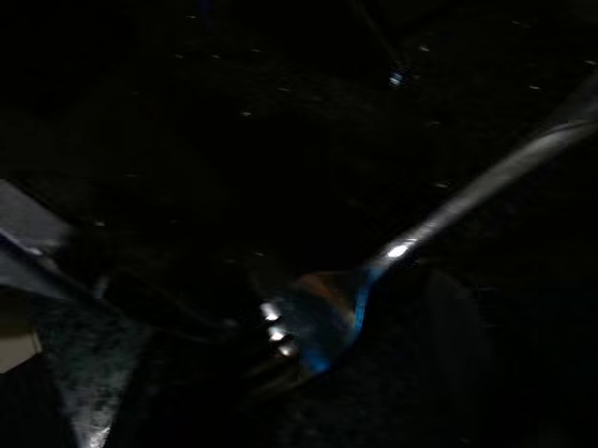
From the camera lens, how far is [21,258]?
6.0 centimetres

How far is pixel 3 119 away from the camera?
0.075 m

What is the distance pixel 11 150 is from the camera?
0.256ft

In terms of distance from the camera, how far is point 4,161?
7.7 cm

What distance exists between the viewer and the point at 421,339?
0.077 metres

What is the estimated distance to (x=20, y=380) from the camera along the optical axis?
0.219ft

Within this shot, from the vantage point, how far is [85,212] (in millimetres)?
80

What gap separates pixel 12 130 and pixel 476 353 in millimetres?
105

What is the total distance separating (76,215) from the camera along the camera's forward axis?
3.06 inches

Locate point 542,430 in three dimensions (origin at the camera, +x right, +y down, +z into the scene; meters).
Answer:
(0.041, 0.037, 0.063)

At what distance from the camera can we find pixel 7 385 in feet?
0.206

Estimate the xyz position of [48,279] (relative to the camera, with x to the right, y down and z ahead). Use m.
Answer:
(-0.042, 0.011, 0.062)

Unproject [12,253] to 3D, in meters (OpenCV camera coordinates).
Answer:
(-0.045, 0.006, 0.059)
